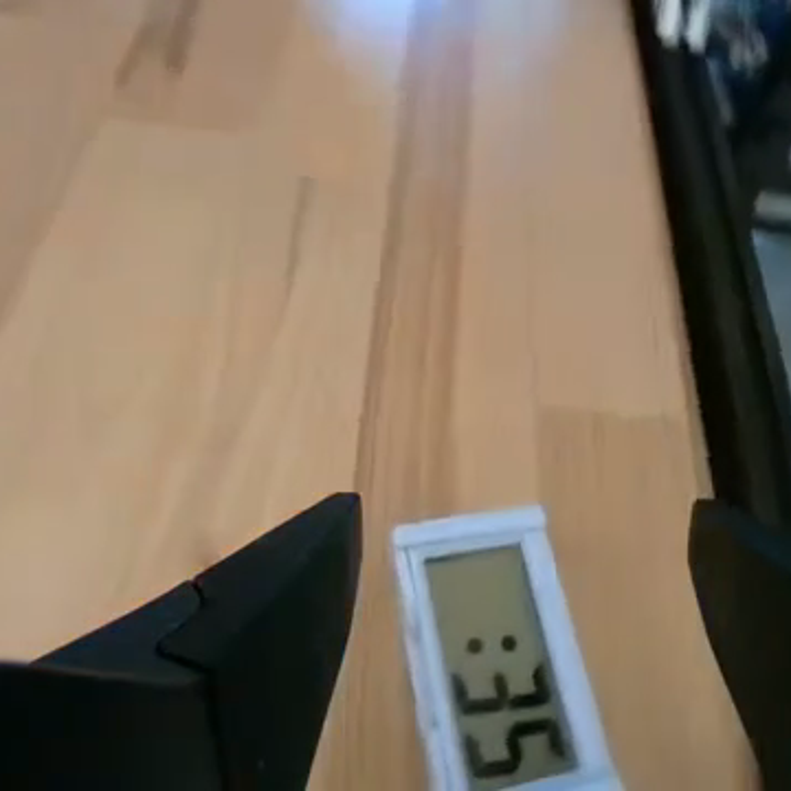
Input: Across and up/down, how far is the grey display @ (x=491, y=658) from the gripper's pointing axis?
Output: Left by 0.3 centimeters, down by 4.3 centimeters
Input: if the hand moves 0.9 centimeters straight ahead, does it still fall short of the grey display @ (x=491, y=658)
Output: Yes
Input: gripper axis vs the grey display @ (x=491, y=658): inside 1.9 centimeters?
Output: No
